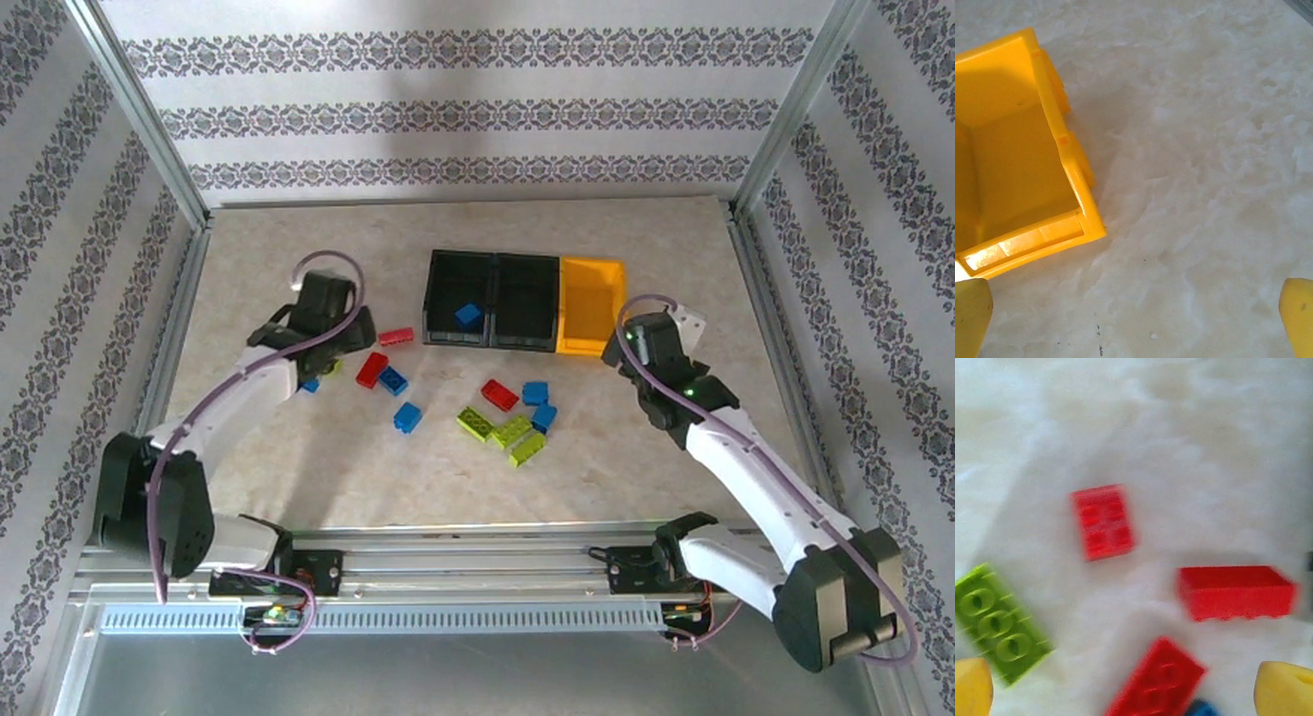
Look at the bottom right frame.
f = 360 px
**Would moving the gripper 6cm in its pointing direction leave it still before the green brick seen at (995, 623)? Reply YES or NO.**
YES

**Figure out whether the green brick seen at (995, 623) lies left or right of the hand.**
Left

